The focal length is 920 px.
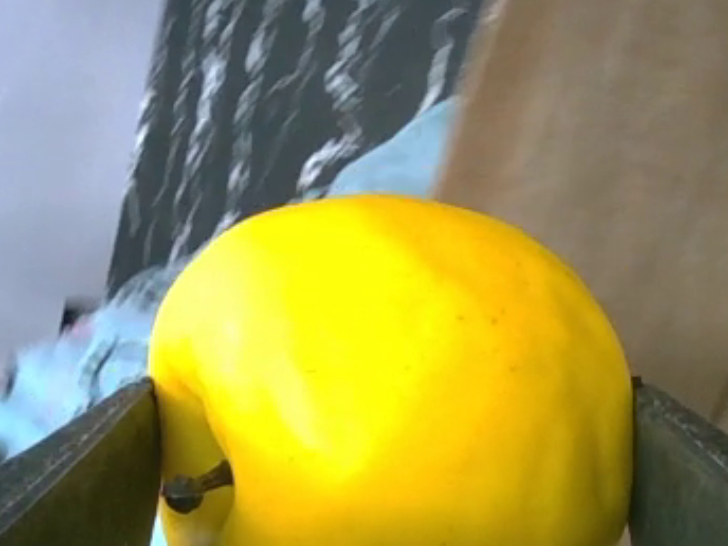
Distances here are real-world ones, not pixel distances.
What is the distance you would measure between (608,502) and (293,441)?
45mm

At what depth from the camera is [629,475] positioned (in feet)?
0.433

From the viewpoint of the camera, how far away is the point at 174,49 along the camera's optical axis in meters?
0.830

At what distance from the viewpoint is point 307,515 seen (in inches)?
4.57

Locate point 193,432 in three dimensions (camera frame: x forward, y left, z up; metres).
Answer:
(0.129, 0.023, -0.022)

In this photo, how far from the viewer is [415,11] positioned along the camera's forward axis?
0.627 metres

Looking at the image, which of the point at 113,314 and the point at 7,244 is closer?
the point at 113,314

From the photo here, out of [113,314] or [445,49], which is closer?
[113,314]

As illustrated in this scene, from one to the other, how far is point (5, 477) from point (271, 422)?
0.032 m

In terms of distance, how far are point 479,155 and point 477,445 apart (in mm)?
179

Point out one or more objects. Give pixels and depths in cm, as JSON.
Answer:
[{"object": "yellow apple", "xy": [392, 441], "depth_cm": 11.4}]

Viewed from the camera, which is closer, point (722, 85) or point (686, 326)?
point (722, 85)

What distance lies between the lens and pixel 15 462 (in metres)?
0.106

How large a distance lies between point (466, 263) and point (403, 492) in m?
0.032

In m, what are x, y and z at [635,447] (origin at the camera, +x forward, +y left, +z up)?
(0.134, -0.040, -0.026)

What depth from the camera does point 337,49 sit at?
68.0 cm

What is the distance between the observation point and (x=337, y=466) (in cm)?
11.4

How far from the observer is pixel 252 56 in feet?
2.460
